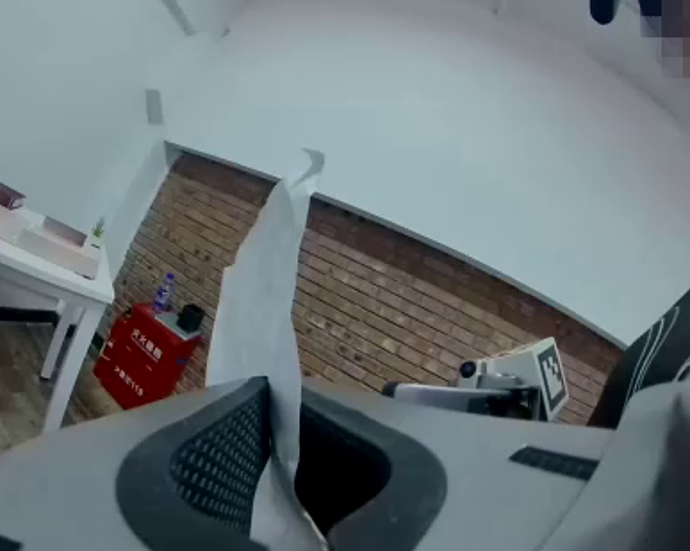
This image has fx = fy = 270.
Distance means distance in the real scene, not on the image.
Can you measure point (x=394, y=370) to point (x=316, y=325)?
38.9 cm
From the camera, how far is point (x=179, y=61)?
110.4 cm
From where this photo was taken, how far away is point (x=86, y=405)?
81.4 cm
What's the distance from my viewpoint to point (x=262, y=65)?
122.3 cm
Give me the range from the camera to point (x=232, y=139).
118.8 cm
